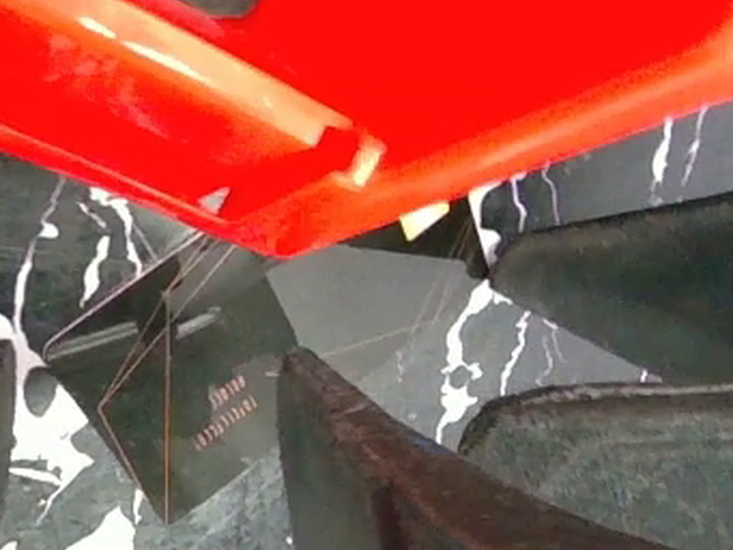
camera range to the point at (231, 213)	11 centimeters
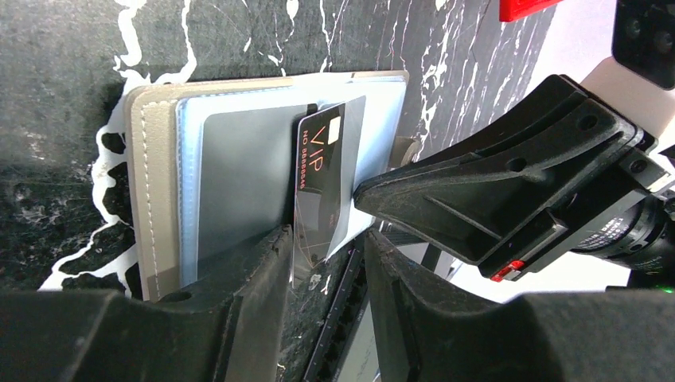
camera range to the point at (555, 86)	17 centimeters
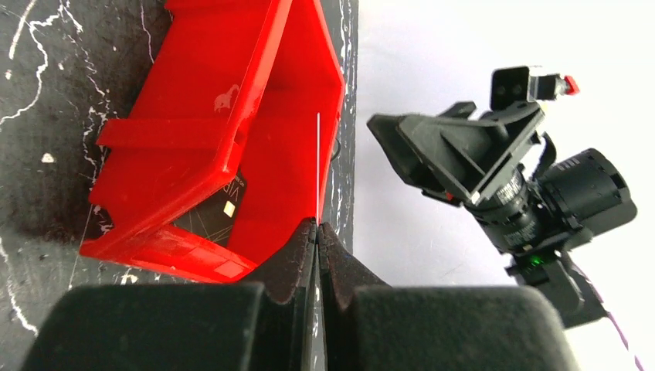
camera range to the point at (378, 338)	3 centimeters
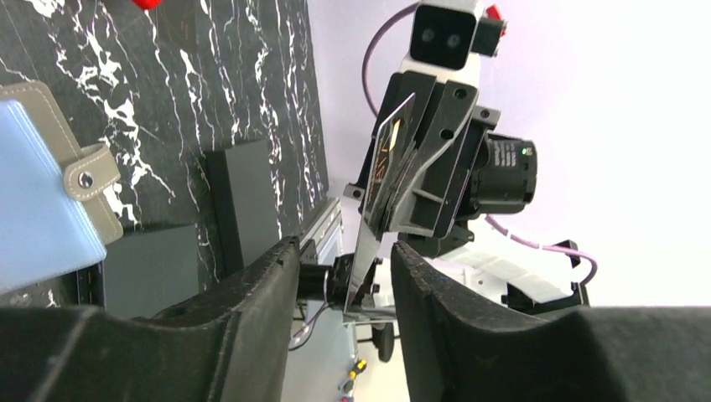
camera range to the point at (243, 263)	42 centimeters
